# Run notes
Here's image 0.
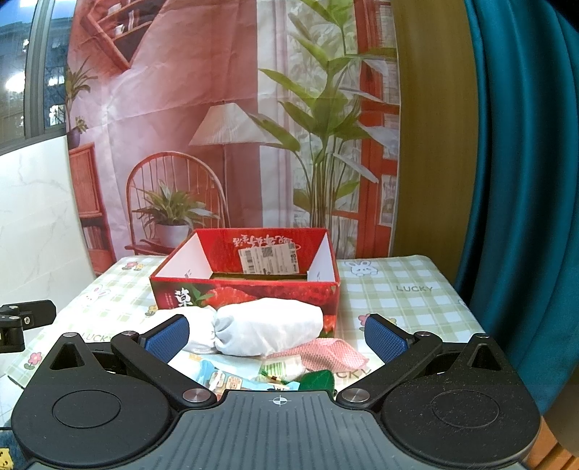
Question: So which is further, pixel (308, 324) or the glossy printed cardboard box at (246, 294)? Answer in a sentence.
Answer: The glossy printed cardboard box at (246, 294) is farther.

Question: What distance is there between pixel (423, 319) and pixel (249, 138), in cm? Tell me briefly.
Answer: About 65.3 cm, straight-line.

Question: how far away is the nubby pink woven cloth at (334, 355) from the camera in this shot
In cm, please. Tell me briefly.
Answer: About 37.3 cm from the camera.

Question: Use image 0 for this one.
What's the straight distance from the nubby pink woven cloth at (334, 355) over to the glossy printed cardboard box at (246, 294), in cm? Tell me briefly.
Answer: About 16.3 cm apart.

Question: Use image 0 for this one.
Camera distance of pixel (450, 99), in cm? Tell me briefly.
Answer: 56.6 cm.

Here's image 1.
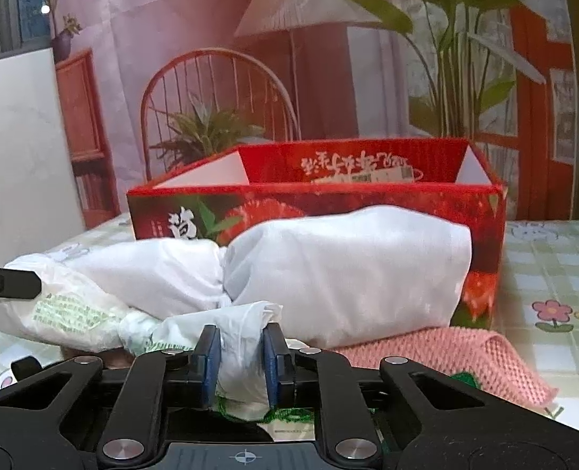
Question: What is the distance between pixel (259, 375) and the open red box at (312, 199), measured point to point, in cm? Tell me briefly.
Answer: Roughly 17.0 cm in a straight line.

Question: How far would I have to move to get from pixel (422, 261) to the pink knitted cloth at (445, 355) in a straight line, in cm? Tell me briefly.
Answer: About 6.4 cm apart.

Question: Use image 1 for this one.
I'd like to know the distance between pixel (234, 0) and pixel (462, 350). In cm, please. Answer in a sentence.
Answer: It comes to 74.4 cm.

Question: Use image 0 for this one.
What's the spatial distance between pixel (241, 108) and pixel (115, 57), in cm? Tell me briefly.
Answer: ~58.5 cm

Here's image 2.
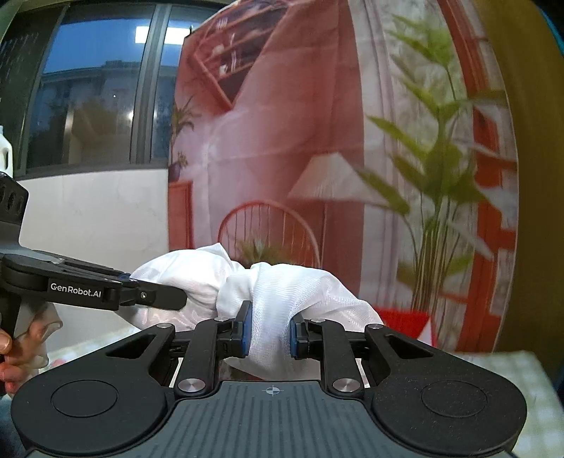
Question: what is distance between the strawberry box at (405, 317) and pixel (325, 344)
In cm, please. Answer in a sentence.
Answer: I'd say 39.1 cm.

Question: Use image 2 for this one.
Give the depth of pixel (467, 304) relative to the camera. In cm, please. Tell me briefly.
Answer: 48.1 cm.

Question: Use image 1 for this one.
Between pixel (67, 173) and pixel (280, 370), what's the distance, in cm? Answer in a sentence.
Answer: My estimate is 131.4 cm.

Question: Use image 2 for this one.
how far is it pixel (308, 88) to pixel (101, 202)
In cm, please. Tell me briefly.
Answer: Roughly 105.9 cm.

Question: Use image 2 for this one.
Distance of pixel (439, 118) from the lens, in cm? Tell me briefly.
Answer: 47.3 cm from the camera.

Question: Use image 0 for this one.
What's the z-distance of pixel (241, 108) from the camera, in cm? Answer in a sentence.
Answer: It's 70.3 cm away.

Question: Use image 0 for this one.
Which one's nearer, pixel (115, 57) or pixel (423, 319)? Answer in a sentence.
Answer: Pixel (423, 319) is nearer.

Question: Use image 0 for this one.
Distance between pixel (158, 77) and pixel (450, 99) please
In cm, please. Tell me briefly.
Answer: Best guess: 91.0 cm.

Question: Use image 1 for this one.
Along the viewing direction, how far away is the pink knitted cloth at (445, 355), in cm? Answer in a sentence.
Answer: It's roughly 21.5 cm from the lens.

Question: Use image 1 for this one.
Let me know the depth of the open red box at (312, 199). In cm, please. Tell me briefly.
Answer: 27.8 cm, roughly.

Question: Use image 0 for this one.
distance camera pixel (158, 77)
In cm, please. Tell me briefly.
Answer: Close to 69.2 cm.

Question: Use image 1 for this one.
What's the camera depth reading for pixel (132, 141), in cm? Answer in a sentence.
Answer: Its depth is about 93.5 cm.

